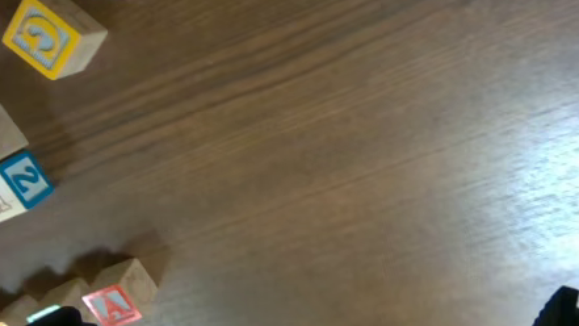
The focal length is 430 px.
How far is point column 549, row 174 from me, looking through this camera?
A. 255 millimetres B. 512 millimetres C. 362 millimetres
A.
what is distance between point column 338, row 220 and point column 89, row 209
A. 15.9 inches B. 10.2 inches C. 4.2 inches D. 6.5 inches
D.
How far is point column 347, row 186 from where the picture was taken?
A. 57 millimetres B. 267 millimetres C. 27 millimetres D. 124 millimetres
B.
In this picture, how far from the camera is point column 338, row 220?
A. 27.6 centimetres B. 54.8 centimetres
A.
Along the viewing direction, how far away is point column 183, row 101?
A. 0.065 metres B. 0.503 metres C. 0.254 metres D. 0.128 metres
C.
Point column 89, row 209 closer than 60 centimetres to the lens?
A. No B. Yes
B.
